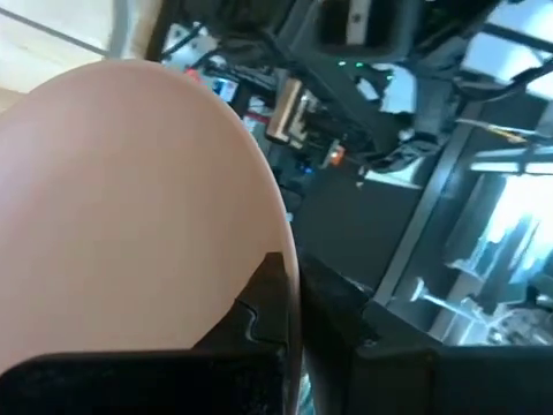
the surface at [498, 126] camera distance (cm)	364.4
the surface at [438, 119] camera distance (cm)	45.3
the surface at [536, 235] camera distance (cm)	296.1
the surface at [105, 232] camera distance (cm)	14.2
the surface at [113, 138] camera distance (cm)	13.8
